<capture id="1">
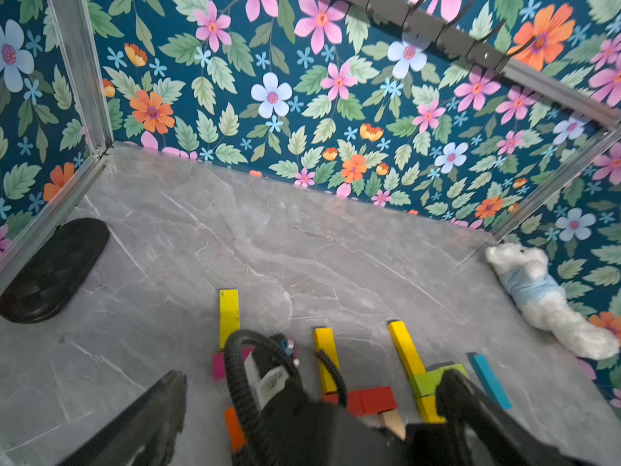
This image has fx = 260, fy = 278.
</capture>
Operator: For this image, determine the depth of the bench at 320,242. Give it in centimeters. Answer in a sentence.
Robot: The distance between the lens and the bench at 320,242 is 58.5cm.
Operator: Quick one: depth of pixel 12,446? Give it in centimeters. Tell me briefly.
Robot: The distance from the camera to pixel 12,446 is 26.6cm.
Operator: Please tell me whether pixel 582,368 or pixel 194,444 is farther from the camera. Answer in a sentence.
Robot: Looking at pixel 582,368 and pixel 194,444, the one further back is pixel 582,368.
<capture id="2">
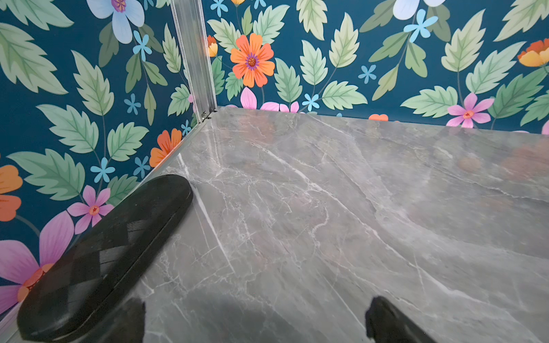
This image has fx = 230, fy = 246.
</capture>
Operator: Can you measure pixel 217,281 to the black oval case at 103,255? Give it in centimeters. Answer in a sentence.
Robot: The segment joining pixel 217,281 and the black oval case at 103,255 has a length of 9.2cm.
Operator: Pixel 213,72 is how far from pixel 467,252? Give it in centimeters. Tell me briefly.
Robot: The straight-line distance between pixel 467,252 and pixel 213,72 is 47.1cm.
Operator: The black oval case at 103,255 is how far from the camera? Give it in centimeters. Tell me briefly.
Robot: The black oval case at 103,255 sits 17.1cm from the camera.
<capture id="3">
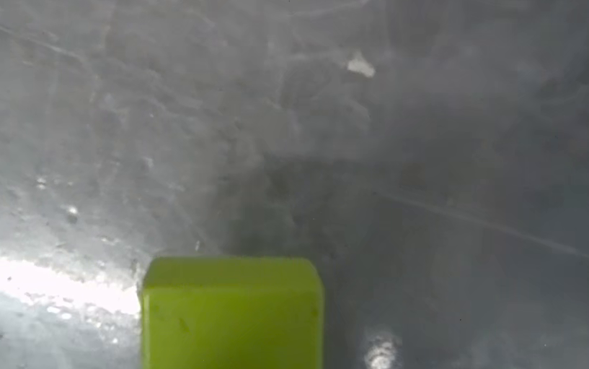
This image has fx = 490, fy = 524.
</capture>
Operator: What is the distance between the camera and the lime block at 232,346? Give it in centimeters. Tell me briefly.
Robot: The lime block at 232,346 sits 7.3cm from the camera.
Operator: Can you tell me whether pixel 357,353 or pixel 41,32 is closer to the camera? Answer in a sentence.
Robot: For pixel 357,353 versus pixel 41,32, closer to the camera is pixel 41,32.
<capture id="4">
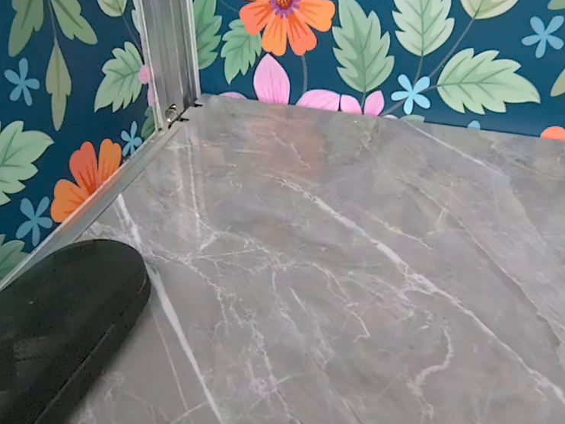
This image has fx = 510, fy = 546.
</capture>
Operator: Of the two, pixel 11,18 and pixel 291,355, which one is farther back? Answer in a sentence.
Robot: When pixel 11,18 and pixel 291,355 are compared by camera distance, the farther is pixel 11,18.
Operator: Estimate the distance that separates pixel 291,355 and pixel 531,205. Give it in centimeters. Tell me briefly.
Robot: Measured in 3D, the distance from pixel 291,355 to pixel 531,205 is 19.8cm.
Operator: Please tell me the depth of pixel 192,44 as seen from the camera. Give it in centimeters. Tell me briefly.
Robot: The depth of pixel 192,44 is 47.8cm.
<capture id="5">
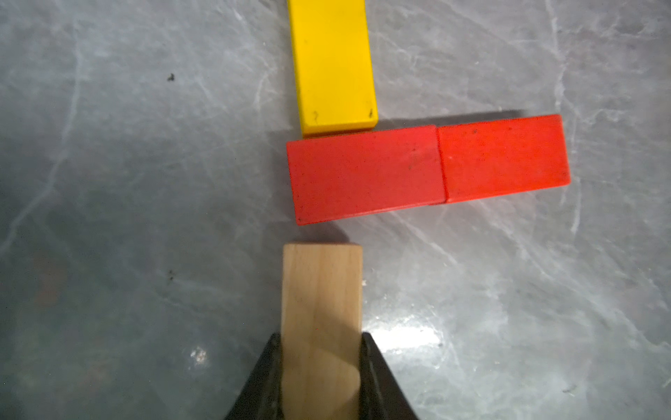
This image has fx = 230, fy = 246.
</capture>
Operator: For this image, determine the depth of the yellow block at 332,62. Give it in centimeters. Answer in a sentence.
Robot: The range from the camera to the yellow block at 332,62 is 9.0cm.
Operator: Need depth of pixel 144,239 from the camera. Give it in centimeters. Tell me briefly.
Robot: The depth of pixel 144,239 is 9.2cm.
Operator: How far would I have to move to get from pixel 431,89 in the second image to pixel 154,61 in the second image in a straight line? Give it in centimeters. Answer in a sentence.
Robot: The Euclidean distance from pixel 431,89 in the second image to pixel 154,61 in the second image measures 43.8cm.
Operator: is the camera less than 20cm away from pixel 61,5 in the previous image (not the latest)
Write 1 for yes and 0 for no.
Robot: 0
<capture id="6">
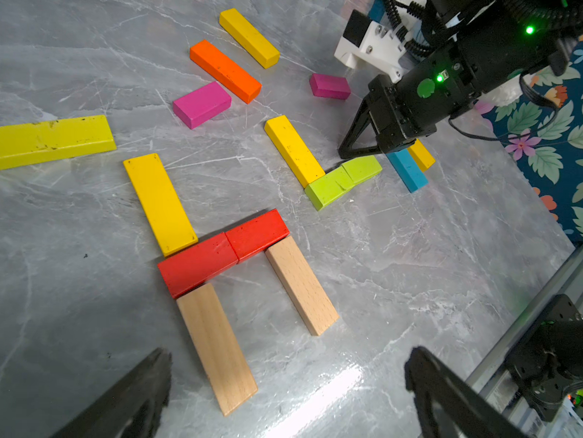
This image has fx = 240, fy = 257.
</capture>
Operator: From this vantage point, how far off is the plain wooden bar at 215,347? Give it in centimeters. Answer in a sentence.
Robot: The plain wooden bar at 215,347 appears at a camera distance of 19.4cm.
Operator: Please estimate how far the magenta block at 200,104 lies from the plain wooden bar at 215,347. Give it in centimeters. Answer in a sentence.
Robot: From the magenta block at 200,104 to the plain wooden bar at 215,347 it is 23.2cm.
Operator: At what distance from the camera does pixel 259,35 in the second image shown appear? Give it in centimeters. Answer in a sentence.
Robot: Judging by eye, pixel 259,35 in the second image shown is 41.3cm from the camera.
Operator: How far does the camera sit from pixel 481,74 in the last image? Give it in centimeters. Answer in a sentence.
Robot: Measured from the camera, pixel 481,74 in the last image is 19.6cm away.
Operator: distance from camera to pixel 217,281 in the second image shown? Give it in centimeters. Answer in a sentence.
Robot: The distance between the lens and pixel 217,281 in the second image shown is 19.5cm.
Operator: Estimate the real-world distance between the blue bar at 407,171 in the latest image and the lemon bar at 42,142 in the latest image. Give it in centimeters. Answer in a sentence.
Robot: The blue bar at 407,171 in the latest image and the lemon bar at 42,142 in the latest image sit about 40.4cm from each other.
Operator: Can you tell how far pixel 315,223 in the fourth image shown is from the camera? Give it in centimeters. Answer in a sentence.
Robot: The z-distance from the camera to pixel 315,223 in the fourth image shown is 32.4cm.
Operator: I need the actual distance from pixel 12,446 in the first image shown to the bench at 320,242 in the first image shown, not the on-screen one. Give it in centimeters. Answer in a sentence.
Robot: Pixel 12,446 in the first image shown and the bench at 320,242 in the first image shown are 48.6cm apart.
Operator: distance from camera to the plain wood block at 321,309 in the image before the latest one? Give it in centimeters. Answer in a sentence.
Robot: The camera is separated from the plain wood block at 321,309 in the image before the latest one by 7.8cm.
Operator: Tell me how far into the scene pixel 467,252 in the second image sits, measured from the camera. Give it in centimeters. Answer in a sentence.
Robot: Measured from the camera, pixel 467,252 in the second image is 21.8cm away.
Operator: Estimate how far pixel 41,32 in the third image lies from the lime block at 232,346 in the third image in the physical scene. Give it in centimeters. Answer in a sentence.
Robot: A string stretched from the lime block at 232,346 in the third image to pixel 41,32 in the third image would measure 7.6cm.
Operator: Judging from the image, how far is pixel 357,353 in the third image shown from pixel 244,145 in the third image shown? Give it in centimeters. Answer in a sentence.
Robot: In the real scene, pixel 357,353 in the third image shown and pixel 244,145 in the third image shown are separated by 5.4cm, point to point.
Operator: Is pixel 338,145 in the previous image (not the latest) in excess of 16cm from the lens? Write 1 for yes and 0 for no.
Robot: 0
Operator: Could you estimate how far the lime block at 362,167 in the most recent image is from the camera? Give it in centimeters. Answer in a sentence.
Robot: The lime block at 362,167 in the most recent image lies at roughly 32.4cm from the camera.
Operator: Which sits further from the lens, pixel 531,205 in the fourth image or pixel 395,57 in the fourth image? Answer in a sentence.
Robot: Between pixel 395,57 in the fourth image and pixel 531,205 in the fourth image, the object deeper in the scene is pixel 395,57 in the fourth image.
